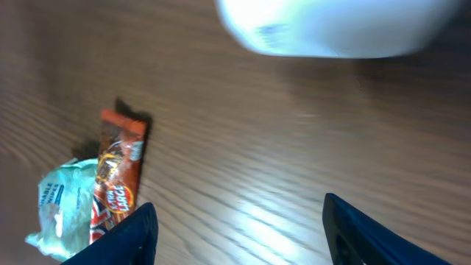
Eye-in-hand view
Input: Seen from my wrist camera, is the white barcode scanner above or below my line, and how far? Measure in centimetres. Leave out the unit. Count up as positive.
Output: +6.9
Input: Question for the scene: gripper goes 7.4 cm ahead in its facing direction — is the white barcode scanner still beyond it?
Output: No.
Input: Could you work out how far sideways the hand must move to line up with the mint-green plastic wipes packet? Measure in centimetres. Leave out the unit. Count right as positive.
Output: -15.9
